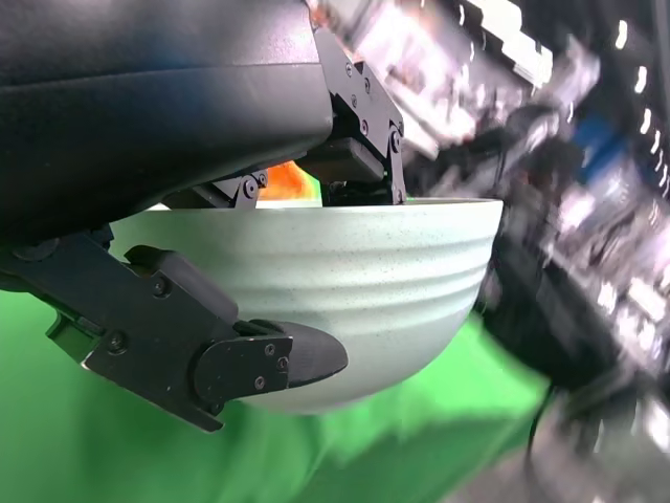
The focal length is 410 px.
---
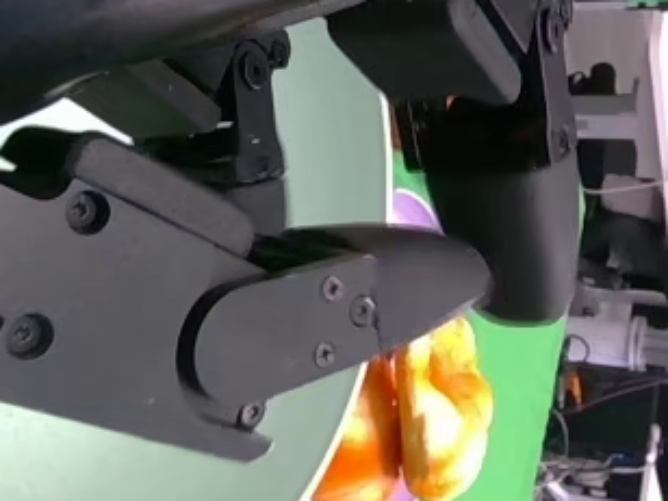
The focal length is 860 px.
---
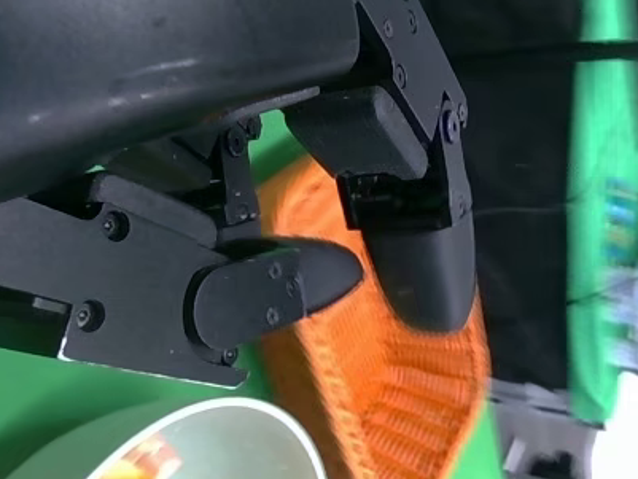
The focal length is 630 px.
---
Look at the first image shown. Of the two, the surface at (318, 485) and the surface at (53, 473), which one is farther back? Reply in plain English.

The surface at (318, 485) sits farther back.

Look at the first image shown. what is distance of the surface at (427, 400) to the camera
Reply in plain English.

About 0.463 m from the camera.

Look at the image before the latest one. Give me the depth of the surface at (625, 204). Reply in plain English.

1.971 m.

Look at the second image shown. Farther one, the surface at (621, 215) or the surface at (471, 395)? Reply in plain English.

That's the surface at (621, 215).

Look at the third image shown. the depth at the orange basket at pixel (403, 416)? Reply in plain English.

It's 0.529 m away.

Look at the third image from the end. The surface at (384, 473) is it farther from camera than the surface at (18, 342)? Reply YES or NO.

YES

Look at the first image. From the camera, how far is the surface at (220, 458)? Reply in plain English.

About 0.267 m from the camera.

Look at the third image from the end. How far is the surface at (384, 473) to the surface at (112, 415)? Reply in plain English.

0.238 m

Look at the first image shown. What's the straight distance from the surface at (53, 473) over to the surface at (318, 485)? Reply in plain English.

They're about 0.173 m apart.

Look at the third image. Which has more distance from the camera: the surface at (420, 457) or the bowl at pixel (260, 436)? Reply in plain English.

The surface at (420, 457) is the more distant one.

